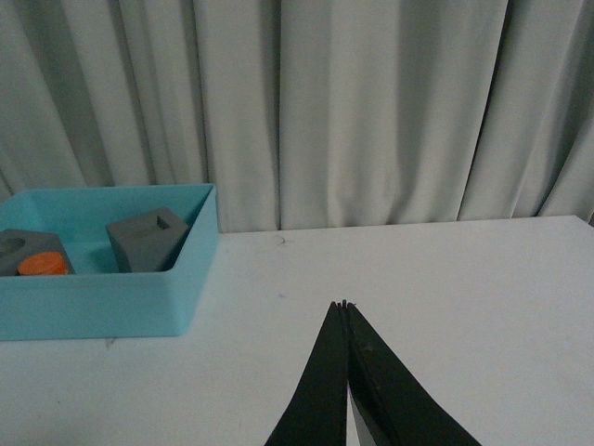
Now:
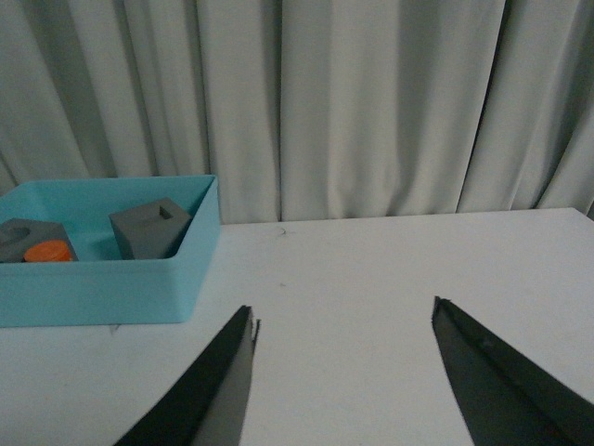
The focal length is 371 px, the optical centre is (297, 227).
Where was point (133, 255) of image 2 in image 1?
[130, 267]
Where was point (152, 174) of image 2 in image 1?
[150, 183]
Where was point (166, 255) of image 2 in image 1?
[163, 268]
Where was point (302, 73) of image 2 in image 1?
[301, 81]
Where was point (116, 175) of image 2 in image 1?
[113, 184]
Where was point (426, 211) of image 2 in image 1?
[427, 219]
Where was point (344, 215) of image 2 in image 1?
[344, 223]
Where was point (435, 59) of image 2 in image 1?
[436, 66]
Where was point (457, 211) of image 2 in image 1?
[458, 219]
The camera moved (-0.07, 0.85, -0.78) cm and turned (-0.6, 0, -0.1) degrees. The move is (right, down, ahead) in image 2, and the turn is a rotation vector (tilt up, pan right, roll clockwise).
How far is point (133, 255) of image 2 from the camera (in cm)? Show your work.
In image 1: (130, 267)
Lens distortion: small
Corrected for the turn = (130, 267) rotated by (0.6, 0, 0.1) degrees = (130, 263)
Shift in y = 263 - 255 = 8 px, too small to triangulate
Estimated depth ≈ 48.4 cm
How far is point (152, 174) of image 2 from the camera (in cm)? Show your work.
In image 1: (150, 183)
Lens distortion: small
Corrected for the turn = (150, 183) rotated by (0.6, 0, 0.1) degrees = (150, 179)
Shift in y = 179 - 174 = 5 px, too small to triangulate
Estimated depth ≈ 60.6 cm
